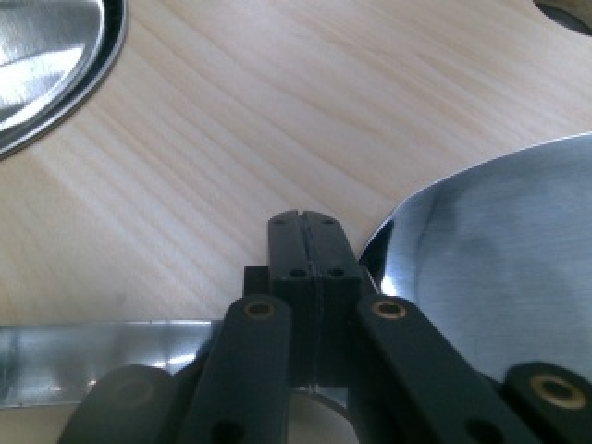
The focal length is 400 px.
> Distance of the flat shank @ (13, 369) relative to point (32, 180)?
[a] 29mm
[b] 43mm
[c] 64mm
[c]
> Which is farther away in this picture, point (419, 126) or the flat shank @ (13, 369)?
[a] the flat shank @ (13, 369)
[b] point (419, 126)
[b]
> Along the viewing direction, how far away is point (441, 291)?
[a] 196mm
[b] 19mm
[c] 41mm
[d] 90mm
[d]
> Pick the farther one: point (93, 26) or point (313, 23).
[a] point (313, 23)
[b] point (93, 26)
[a]
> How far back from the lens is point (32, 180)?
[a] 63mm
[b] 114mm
[b]
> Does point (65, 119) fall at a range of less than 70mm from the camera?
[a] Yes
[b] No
[b]
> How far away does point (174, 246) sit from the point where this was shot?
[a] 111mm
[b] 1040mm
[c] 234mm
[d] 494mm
[a]
